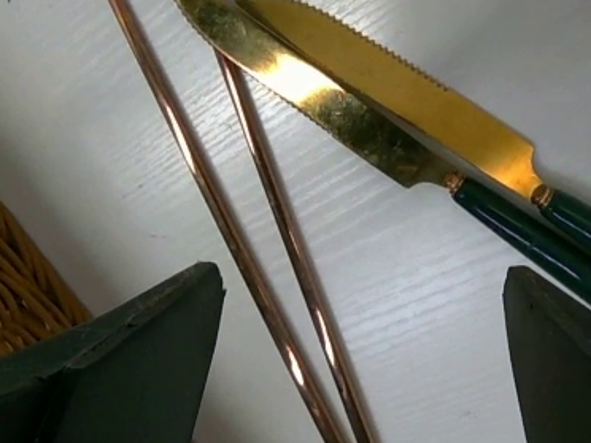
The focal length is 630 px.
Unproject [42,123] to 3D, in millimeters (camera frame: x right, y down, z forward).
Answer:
(-92, -37, 243)

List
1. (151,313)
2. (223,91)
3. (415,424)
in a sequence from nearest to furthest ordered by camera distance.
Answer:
1. (151,313)
2. (223,91)
3. (415,424)

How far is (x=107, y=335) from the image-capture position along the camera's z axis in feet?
0.33

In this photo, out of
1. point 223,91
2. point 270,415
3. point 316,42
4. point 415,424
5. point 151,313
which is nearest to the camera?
point 151,313

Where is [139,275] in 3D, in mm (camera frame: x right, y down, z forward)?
(-62, 21, 261)

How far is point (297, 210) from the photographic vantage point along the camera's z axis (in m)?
0.23

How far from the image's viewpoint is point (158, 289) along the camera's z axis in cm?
12.8

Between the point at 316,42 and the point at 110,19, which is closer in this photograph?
the point at 316,42

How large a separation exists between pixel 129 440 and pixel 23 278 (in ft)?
0.57

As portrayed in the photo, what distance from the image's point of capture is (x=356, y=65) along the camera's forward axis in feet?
0.63

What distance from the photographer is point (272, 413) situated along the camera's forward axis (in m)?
0.27

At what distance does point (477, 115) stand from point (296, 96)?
0.06 metres

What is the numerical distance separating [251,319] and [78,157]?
90mm

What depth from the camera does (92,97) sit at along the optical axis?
231mm

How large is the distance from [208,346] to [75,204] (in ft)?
0.43

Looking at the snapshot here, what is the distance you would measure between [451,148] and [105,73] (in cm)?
12.2

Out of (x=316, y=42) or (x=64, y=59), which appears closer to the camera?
(x=316, y=42)

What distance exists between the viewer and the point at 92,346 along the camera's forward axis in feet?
0.32

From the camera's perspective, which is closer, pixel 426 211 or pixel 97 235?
pixel 426 211

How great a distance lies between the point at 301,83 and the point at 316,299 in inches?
3.26

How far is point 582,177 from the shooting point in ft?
0.61

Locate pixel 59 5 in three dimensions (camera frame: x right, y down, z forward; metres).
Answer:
(-0.079, -0.073, 0.219)

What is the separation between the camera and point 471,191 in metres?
0.20
